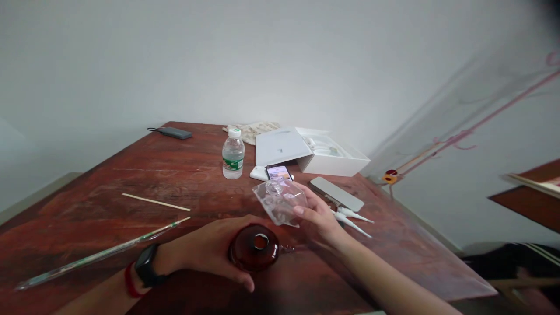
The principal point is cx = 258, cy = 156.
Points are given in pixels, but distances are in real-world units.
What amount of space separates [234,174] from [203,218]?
0.602 ft

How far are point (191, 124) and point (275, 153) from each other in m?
0.601

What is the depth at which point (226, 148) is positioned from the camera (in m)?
0.373

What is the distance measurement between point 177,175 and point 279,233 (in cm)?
37.0

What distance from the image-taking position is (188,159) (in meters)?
0.533

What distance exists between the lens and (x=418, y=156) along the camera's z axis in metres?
0.973

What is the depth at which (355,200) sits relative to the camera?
41.6cm

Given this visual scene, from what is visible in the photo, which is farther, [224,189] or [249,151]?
[249,151]

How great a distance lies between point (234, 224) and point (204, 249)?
0.060 meters

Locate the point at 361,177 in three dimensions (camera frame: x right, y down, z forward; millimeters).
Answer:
(441, 118, 586)

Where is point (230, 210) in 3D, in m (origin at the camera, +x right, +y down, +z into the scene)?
(-0.075, 0.191, 0.364)

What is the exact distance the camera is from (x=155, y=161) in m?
0.491

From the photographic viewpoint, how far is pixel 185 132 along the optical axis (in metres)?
0.693

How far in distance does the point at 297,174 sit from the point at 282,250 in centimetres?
30.5

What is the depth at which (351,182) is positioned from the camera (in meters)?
0.536

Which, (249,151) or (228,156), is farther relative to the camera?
(249,151)

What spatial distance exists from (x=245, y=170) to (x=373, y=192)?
473 millimetres

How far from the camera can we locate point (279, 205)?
254 mm

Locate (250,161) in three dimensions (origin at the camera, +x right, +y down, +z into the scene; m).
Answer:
(-0.033, 0.025, 0.561)

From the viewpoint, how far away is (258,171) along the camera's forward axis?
472mm
